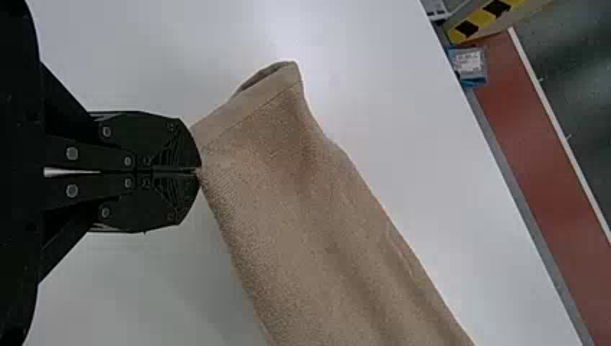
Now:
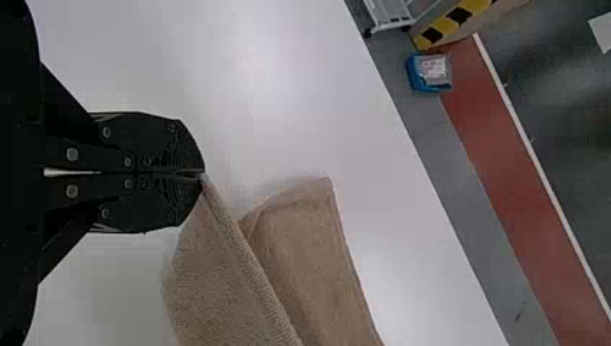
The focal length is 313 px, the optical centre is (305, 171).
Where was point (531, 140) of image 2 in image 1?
[567, 137]
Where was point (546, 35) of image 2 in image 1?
[586, 29]
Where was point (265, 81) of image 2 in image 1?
[354, 48]
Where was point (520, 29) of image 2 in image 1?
[558, 24]
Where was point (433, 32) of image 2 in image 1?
[467, 25]
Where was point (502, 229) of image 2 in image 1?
[536, 226]
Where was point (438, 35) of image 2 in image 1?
[473, 28]
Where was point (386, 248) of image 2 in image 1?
[457, 202]
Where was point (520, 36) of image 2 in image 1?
[558, 31]
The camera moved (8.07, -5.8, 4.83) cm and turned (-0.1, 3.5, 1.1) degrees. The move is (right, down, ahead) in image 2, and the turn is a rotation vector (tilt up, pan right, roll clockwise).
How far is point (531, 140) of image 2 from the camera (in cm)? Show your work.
Match in image 1: (567, 137)
Lens distortion: small
Without the rotation = (567, 137) rotated by (0.1, -3.5, -1.1) degrees = (535, 133)
Shift in y = 133 − 140 = -7 px, too small to triangulate
Depth by eye ≈ 263.4 cm
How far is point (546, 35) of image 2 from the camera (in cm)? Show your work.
Match in image 1: (586, 29)
Lens distortion: small
Without the rotation = (586, 29) rotated by (0.1, -3.5, -1.1) degrees = (551, 31)
Shift in x = 551 − 546 = 5 px, too small to triangulate
Depth by eye ≈ 357.2 cm
